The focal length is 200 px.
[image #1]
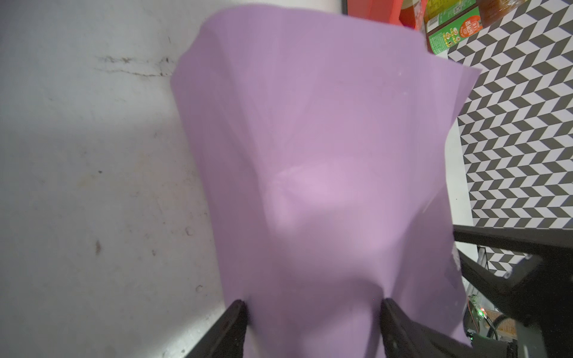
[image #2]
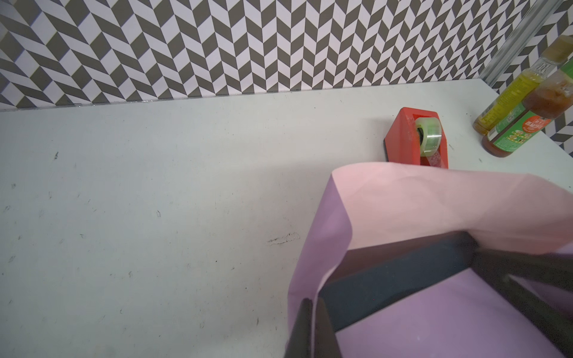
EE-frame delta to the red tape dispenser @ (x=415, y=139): right by 15.3 cm, then up by 2.4 cm, then forward by 20.9 cm
